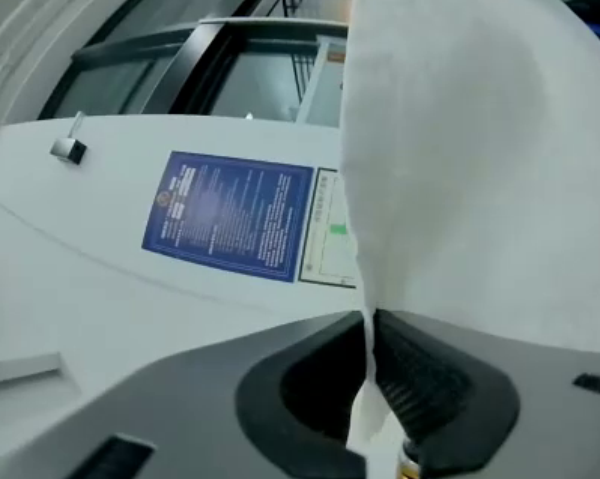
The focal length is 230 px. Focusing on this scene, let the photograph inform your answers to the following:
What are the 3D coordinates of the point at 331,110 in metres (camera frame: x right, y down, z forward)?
(0.135, -0.666, 1.054)

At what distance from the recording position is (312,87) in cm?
109.4

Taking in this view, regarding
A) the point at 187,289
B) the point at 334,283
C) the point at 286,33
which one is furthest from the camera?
the point at 286,33

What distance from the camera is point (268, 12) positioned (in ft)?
3.94

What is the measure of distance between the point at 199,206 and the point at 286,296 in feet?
1.11

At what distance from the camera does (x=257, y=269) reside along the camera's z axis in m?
0.59

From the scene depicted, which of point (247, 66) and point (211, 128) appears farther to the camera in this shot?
point (247, 66)

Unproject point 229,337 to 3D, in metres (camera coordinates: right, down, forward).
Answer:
(-0.187, 0.249, 0.595)

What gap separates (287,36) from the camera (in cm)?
116.4

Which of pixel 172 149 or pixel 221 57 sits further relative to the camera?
pixel 221 57

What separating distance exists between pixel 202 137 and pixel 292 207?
38.3 cm

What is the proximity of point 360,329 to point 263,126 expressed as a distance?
26.77 inches

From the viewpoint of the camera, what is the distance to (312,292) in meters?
0.56

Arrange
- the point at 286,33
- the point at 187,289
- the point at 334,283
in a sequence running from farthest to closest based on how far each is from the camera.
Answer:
the point at 286,33 → the point at 187,289 → the point at 334,283

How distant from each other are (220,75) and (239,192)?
3.589ft

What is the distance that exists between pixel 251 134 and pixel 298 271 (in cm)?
41.8

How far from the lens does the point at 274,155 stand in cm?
62.5

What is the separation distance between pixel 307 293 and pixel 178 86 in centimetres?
125.9

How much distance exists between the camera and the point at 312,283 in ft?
1.86

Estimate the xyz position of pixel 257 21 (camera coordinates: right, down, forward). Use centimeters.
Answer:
(-36.8, -132.4, 108.7)

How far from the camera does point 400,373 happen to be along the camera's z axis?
0.09 meters

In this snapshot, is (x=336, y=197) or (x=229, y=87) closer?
(x=336, y=197)

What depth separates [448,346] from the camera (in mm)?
65
